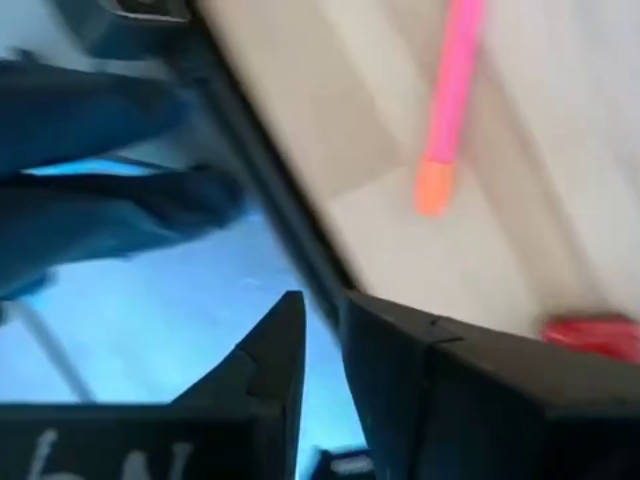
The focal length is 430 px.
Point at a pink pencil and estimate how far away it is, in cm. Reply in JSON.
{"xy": [464, 20], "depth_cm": 16.7}
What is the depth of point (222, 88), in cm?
21.5
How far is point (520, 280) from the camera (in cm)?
19.1
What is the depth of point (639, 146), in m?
0.158
